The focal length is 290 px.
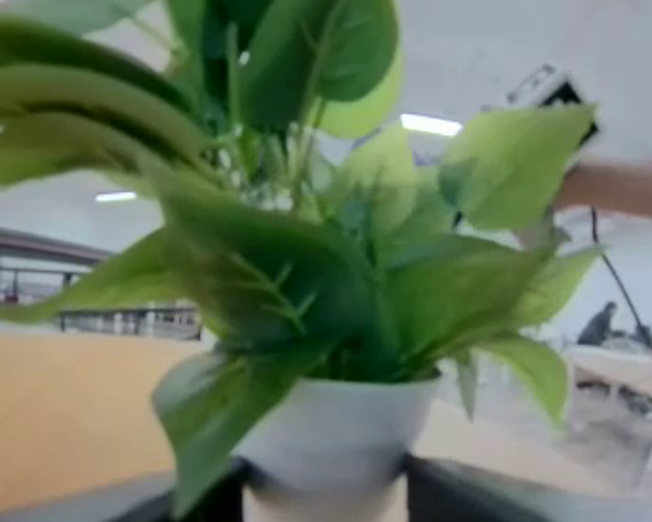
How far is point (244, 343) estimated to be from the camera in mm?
101

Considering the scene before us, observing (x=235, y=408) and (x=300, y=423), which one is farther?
(x=300, y=423)

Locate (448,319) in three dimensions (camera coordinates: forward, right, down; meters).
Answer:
(0.101, 0.046, 0.021)

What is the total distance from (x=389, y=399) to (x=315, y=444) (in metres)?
0.028

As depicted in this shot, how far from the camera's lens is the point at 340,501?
0.081 meters

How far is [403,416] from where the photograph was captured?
0.312ft

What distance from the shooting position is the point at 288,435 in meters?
0.078

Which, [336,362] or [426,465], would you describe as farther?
[336,362]

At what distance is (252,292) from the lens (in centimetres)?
8.1

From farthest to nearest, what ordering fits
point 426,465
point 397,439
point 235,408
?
1. point 397,439
2. point 426,465
3. point 235,408

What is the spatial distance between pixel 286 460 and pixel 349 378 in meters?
0.038

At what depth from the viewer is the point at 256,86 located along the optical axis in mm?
77

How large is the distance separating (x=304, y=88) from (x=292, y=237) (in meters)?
0.050

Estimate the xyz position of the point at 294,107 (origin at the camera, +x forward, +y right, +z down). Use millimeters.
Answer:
(88, -10, -49)

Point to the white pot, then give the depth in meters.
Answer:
(325,479), 0.079 meters

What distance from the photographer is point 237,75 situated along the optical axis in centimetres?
7.0

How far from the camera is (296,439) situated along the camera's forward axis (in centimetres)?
7.8

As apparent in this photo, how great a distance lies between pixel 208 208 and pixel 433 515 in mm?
96
